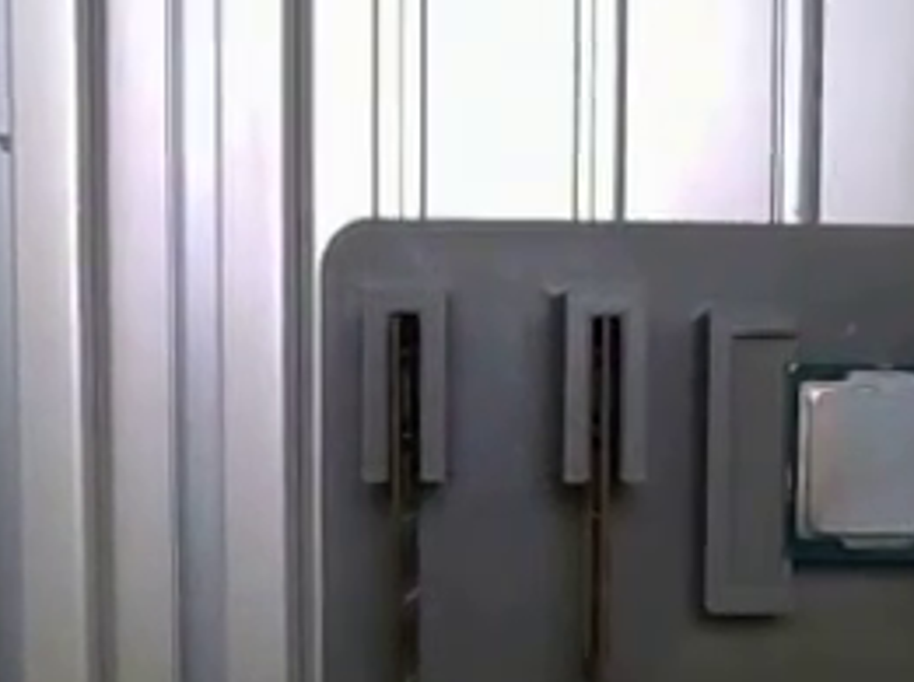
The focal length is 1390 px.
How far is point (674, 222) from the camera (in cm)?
26.7
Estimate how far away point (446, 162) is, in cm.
26.9
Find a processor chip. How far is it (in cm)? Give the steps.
Location: (887, 473)
Edge pixels: (882, 368), (882, 557)
Size in pixels = 557 − 368 = 189 px
Actual size ≈ 3.6 cm
Depth = focal length × actual size ÷ size in pixels = 1390 × 3.6 ÷ 189 = 26.5 cm
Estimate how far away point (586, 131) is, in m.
0.270
